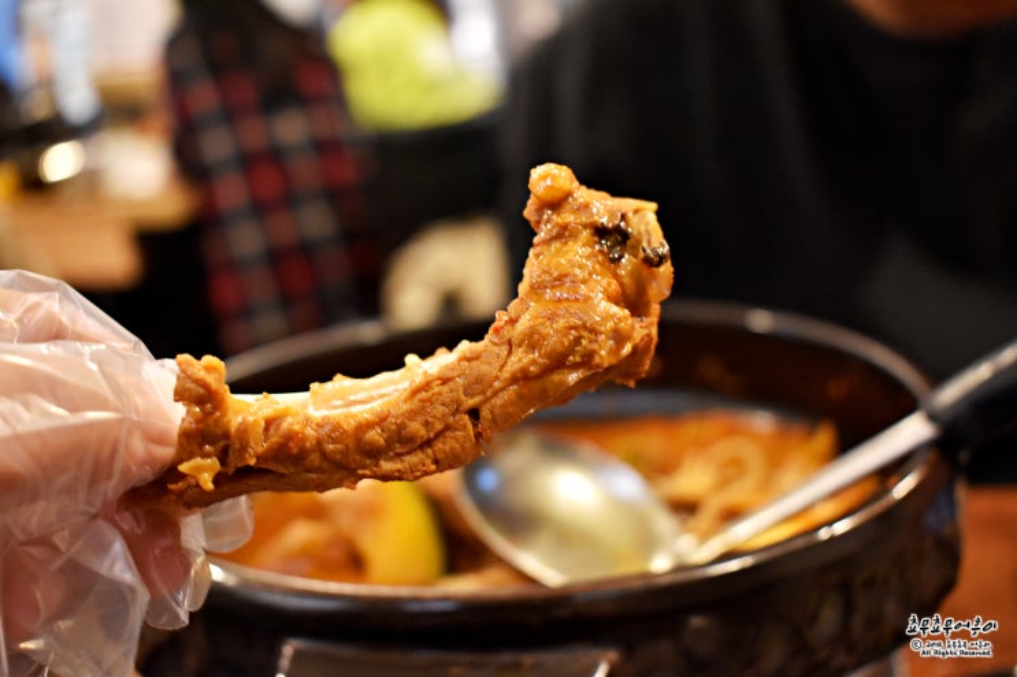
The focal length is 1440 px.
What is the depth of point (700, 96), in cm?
131.5
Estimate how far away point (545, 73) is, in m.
1.424
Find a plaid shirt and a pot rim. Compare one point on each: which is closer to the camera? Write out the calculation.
Plaid shirt: pixel (273, 196), depth ≈ 173.7 cm
Pot rim: pixel (615, 584), depth ≈ 49.8 cm
Comparison: 49.8 < 173.7
Answer: pot rim
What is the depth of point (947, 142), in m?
1.156
